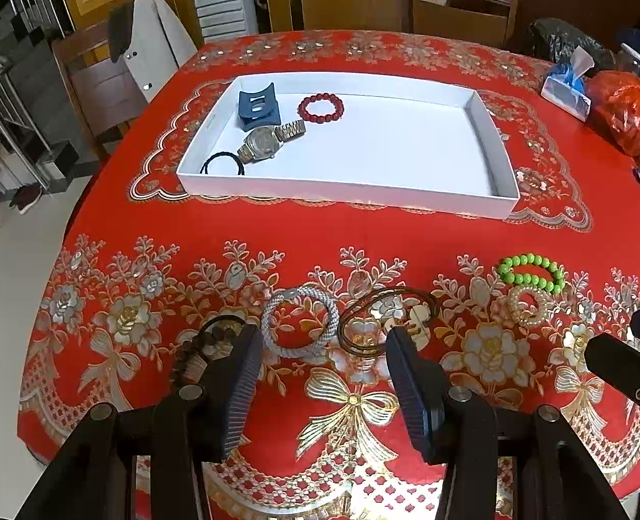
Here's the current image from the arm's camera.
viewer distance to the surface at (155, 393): 20.9 cm.
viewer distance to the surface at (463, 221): 27.8 cm.
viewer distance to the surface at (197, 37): 91.8 cm.
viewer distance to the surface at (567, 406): 18.1 cm.
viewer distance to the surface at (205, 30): 91.0 cm.
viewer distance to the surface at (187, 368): 22.0 cm.
